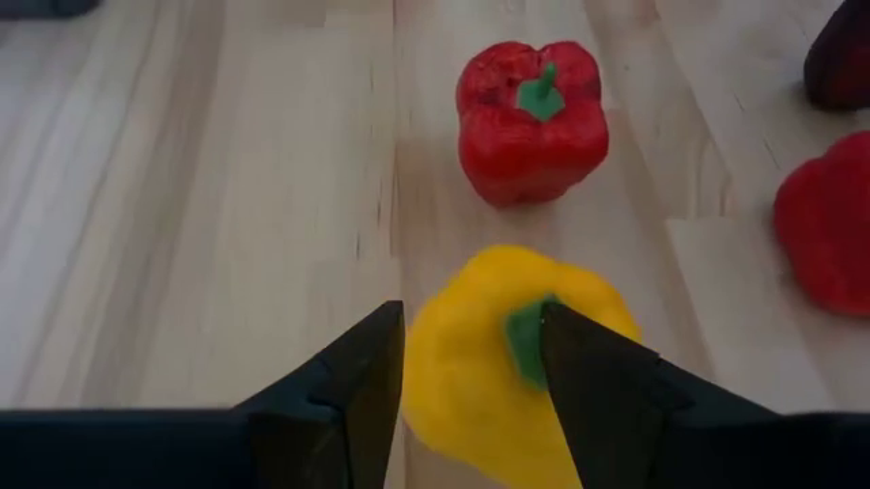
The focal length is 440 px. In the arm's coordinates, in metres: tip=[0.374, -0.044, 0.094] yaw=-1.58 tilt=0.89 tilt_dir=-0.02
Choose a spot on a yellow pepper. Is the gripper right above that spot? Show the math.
Yellow pepper: pixel (479, 412)
Spot straight below the gripper: (475, 341)
Error right in the image ≈ 0.001 m
Error up in the image ≈ -0.017 m
Image right, in the arm's axes = (cos(yaw), sin(yaw)) = (cos(-1.58), sin(-1.58)) = (-0.009, -1.000)
Image up, in the arm's axes = (-sin(yaw), cos(yaw)) = (1.000, -0.009)
Move = error right × image right + error up × image up = 0.001 × (-0.009, -1.000) + (-0.017) × (1.000, -0.009) = (-0.017, -0.001) m
Goal = tip + move = (0.374, -0.044) + (-0.017, -0.001) = (0.357, -0.045) m
Distance to move = √((-0.017)² + (-0.001)²) = 0.017 m
Lined up (within 0.02 m)? 0.017 < 0.02, so yes
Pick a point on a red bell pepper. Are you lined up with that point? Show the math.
Red bell pepper: pixel (823, 196)
Spot straight below the gripper: (475, 341)
Error right in the image ≈ 0.162 m
Error up in the image ≈ 0.079 m
Image right, in the arm's axes = (cos(yaw), sin(yaw)) = (cos(-1.58), sin(-1.58)) = (-0.009, -1.000)
Image up, in the arm's axes = (-sin(yaw), cos(yaw)) = (1.000, -0.009)
Move = error right × image right + error up × image up = 0.162 × (-0.009, -1.000) + 0.079 × (1.000, -0.009) = (0.078, -0.163) m
Goal = tip + move = (0.374, -0.044) + (0.078, -0.163) = (0.452, -0.207) m
Distance to move = √(0.078² + (-0.163)²) = 0.181 m
Lined up (within 0.02 m)? 0.181 ≥ 0.02, so no
